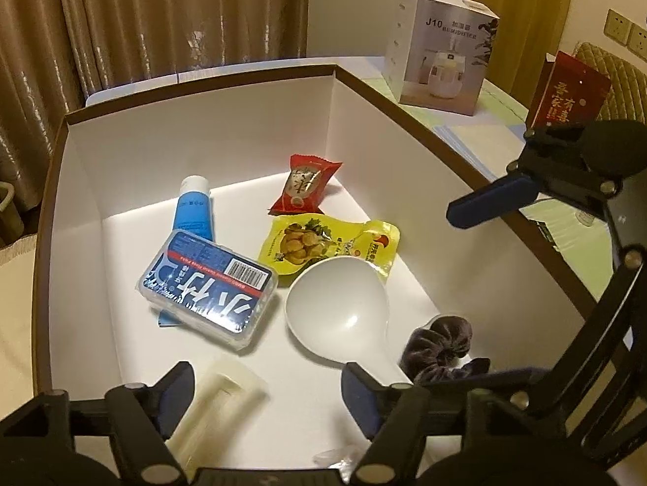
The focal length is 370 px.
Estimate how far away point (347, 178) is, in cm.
33.4
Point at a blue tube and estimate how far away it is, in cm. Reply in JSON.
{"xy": [191, 206], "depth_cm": 29.3}
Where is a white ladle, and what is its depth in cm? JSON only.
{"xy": [337, 318], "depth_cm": 24.9}
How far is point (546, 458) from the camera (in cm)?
5.3
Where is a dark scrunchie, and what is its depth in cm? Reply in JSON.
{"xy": [438, 345], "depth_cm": 20.9}
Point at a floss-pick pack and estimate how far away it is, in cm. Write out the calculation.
Pixel: (207, 295)
Opposite edges: (188, 324), (223, 248)
Span in pixels = √((223 - 188)² + (324 - 248)²) = 84 px
Actual span ≈ 5.5 cm
Depth = focal length × actual span / span in pixels = 370 × 5.5 / 84 = 24.2 cm
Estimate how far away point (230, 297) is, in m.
0.228
